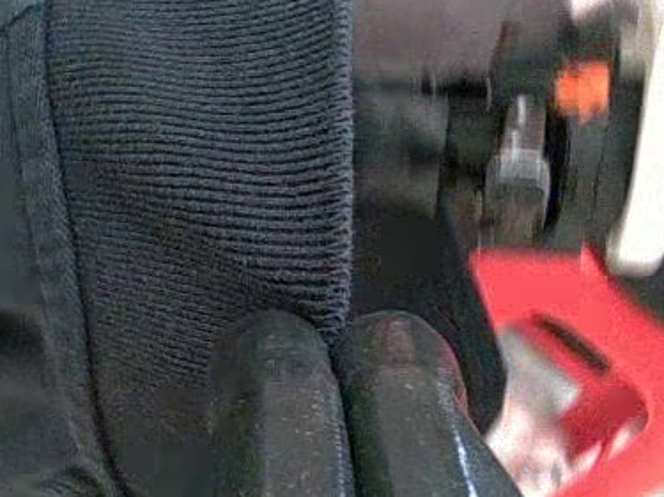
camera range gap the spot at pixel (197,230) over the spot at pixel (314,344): 2.3 centimeters
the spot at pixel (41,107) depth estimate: 12.1 centimeters
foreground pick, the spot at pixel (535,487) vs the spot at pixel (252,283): the spot at pixel (252,283)
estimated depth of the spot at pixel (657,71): 16.4 centimeters
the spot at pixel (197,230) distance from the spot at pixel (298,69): 2.8 centimeters
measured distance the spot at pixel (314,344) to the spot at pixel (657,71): 12.0 centimeters
